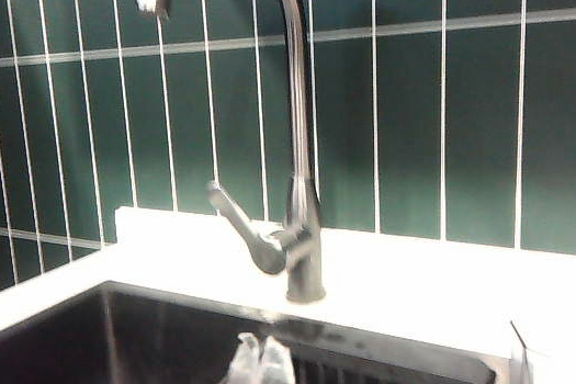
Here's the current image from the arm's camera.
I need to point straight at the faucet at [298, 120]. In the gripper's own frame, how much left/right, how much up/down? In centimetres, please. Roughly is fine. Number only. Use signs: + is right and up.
[-1, -15]
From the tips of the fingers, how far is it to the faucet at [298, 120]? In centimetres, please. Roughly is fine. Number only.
44
